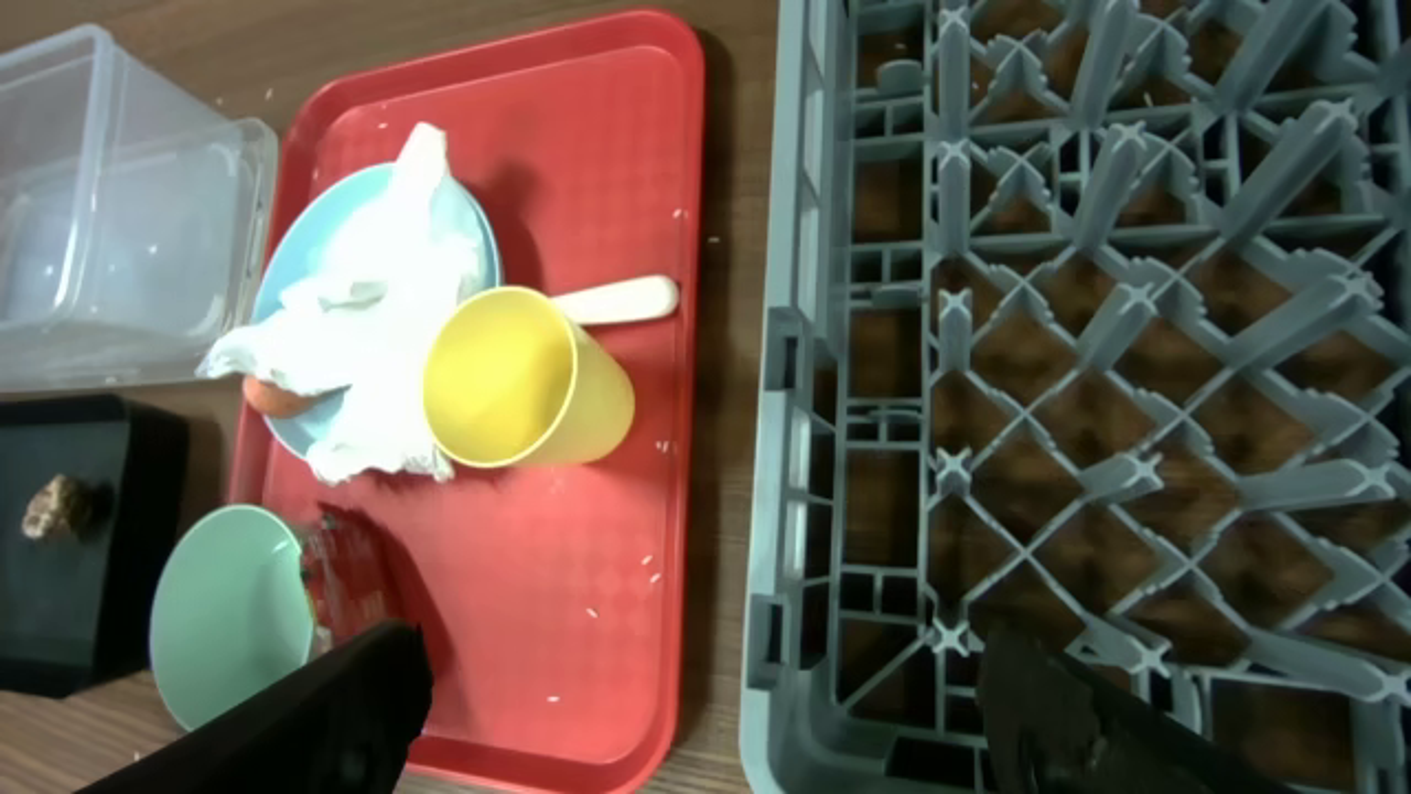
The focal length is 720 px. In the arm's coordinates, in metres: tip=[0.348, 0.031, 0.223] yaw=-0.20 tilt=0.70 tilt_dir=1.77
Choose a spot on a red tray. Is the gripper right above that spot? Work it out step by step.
Red tray: pixel (618, 576)
Where the gripper would land: (862, 583)
Gap right in the image ~ -0.118 m
Gap up in the image ~ -0.001 m
Image right, in the arm's axes = (cos(yaw), sin(yaw)) = (cos(-0.20), sin(-0.20)) = (0.980, -0.199)
Image up, in the arm's axes = (-sin(yaw), cos(yaw)) = (0.199, 0.980)
Move = gap right * image right + gap up * image up = -0.118 * (0.980, -0.199) + (-0.001) * (0.199, 0.980) = (-0.116, 0.023) m
Goal = tip + move = (0.348, 0.031) + (-0.116, 0.023) = (0.232, 0.054) m
Length of the move = sqrt((-0.116)**2 + 0.023**2) = 0.118 m
Lined up (within 0.02 m)? 0.118 >= 0.02, so no
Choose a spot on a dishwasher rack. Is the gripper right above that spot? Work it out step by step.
Dishwasher rack: pixel (1059, 331)
Where the gripper would land: (862, 583)
Gap right in the image ~ 0.083 m
Gap up in the image ~ 0.099 m
Image right, in the arm's axes = (cos(yaw), sin(yaw)) = (cos(-0.20), sin(-0.20)) = (0.980, -0.199)
Image up, in the arm's axes = (-sin(yaw), cos(yaw)) = (0.199, 0.980)
Move = gap right * image right + gap up * image up = 0.083 * (0.980, -0.199) + 0.099 * (0.199, 0.980) = (0.101, 0.081) m
Goal = tip + move = (0.348, 0.031) + (0.101, 0.081) = (0.449, 0.112) m
Length of the move = sqrt(0.101**2 + 0.081**2) = 0.129 m
Lined up (within 0.02 m)? 0.129 >= 0.02, so no
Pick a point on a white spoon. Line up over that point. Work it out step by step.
White spoon: pixel (629, 298)
Where the gripper would land: (862, 583)
Gap right in the image ~ -0.109 m
Gap up in the image ~ 0.136 m
Image right, in the arm's axes = (cos(yaw), sin(yaw)) = (cos(-0.20), sin(-0.20)) = (0.980, -0.199)
Image up, in the arm's axes = (-sin(yaw), cos(yaw)) = (0.199, 0.980)
Move = gap right * image right + gap up * image up = -0.109 * (0.980, -0.199) + 0.136 * (0.199, 0.980) = (-0.080, 0.155) m
Goal = tip + move = (0.348, 0.031) + (-0.080, 0.155) = (0.268, 0.186) m
Length of the move = sqrt((-0.080)**2 + 0.155**2) = 0.174 m
Lined up before moving (within 0.02 m)? 0.174 >= 0.02, so no
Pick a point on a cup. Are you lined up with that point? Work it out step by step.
Cup: pixel (519, 387)
Where the gripper would land: (862, 583)
Gap right in the image ~ -0.158 m
Gap up in the image ~ 0.089 m
Image right, in the arm's axes = (cos(yaw), sin(yaw)) = (cos(-0.20), sin(-0.20)) = (0.980, -0.199)
Image up, in the arm's axes = (-sin(yaw), cos(yaw)) = (0.199, 0.980)
Move = gap right * image right + gap up * image up = -0.158 * (0.980, -0.199) + 0.089 * (0.199, 0.980) = (-0.137, 0.119) m
Goal = tip + move = (0.348, 0.031) + (-0.137, 0.119) = (0.211, 0.150) m
Length of the move = sqrt((-0.137)**2 + 0.119**2) = 0.181 m
Lined up (within 0.02 m)? 0.181 >= 0.02, so no
